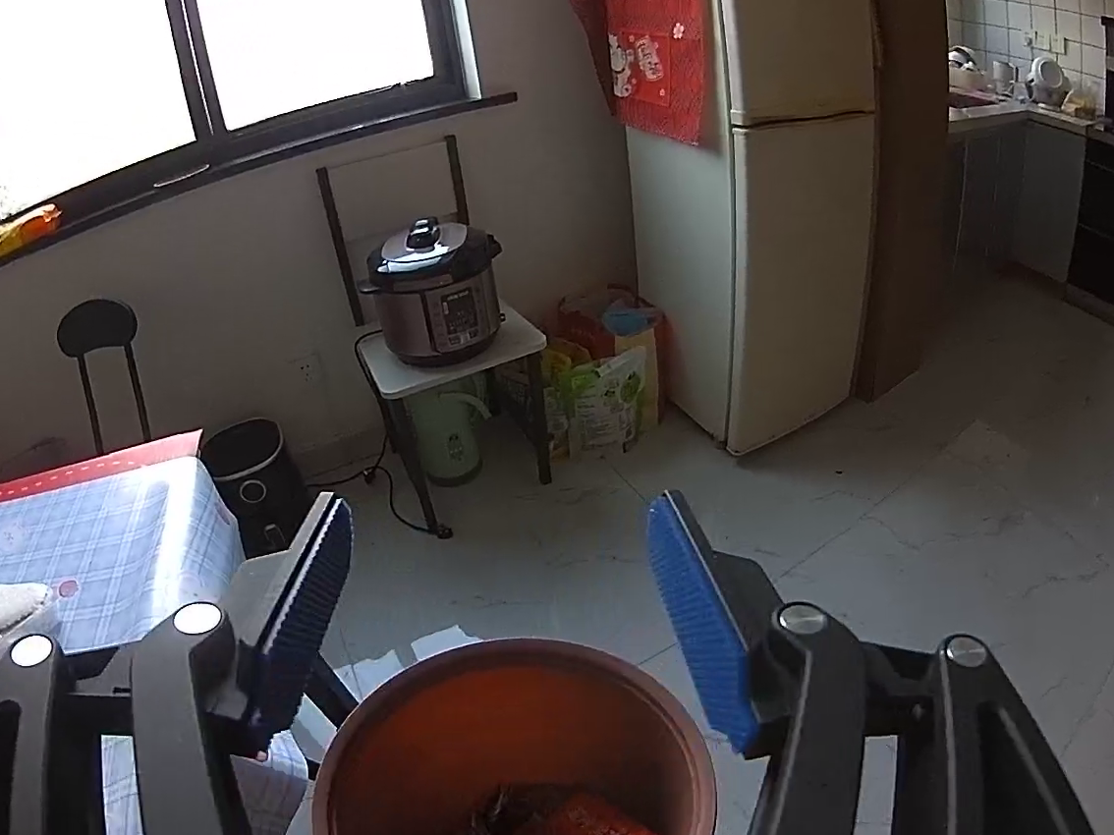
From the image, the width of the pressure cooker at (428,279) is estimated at 29.0 centimetres.
